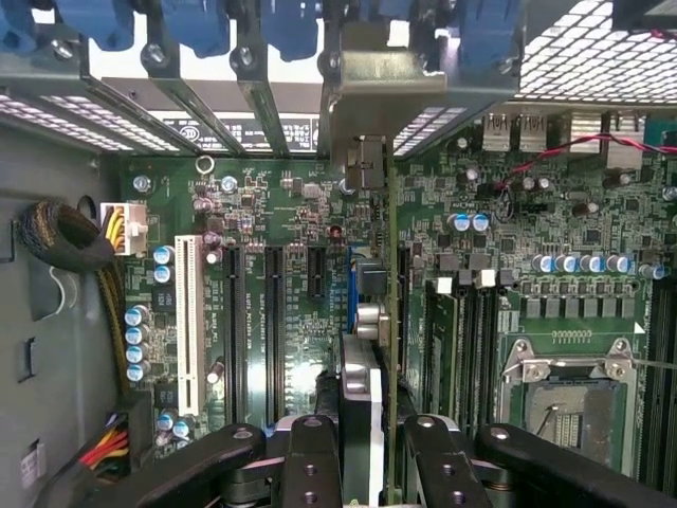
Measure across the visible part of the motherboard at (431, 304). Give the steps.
Real size ≈ 27.4 cm
Edge pixels: (126, 292), (652, 314)
Size in pixels = sqrt((652 - 126)^2 + (314 - 292)^2) = 526 px
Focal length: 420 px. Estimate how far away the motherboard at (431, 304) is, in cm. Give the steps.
Distance from the camera = focal length * real size / size in pixels = 420 * 27.4 / 526 = 21.9 cm
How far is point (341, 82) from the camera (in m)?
0.10
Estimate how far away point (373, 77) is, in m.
0.10
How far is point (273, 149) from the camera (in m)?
0.18
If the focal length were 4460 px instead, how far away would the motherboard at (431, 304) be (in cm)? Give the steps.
Distance from the camera = focal length * real size / size in pixels = 4460 * 27.4 / 526 = 232.3 cm
